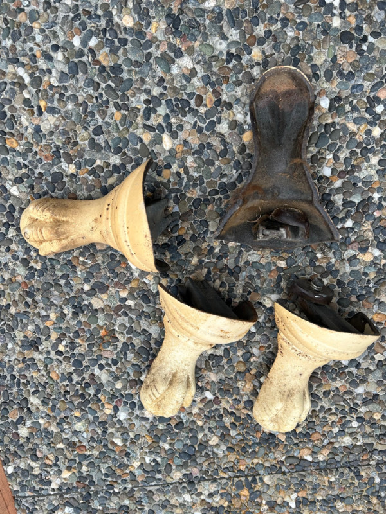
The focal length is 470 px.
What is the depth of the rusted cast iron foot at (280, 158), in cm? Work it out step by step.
Edges: (263, 72), (293, 249)
Actual span ~ 17.1 cm
Span in the image = sqrt((293 - 263)**2 + (249 - 72)**2) = 180 px
Distance from the camera = focal length * actual span / span in the image = 470 * 17.1 / 180 = 44.7 cm
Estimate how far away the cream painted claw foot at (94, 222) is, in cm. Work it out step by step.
Edges: (19, 220), (169, 220)
Actual span ~ 14.3 cm
Span in the image = 169 - 19 = 150 px
Distance from the camera = focal length * actual span / span in the image = 470 * 14.3 / 150 = 44.8 cm
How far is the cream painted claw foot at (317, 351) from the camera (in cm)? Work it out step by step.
Edges: (289, 310), (264, 429)
Actual span ~ 12.4 cm
Span in the image = sqrt((289 - 264)**2 + (429 - 310)**2) = 122 px
Distance from the camera = focal length * actual span / span in the image = 470 * 12.4 / 122 = 47.8 cm
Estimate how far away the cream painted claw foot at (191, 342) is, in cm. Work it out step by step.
Edges: (181, 301), (158, 416)
Actual span ~ 12.0 cm
Span in the image = sqrt((181 - 158)**2 + (416 - 301)**2) = 117 px
Distance from the camera = focal length * actual span / span in the image = 470 * 12.0 / 117 = 48.2 cm
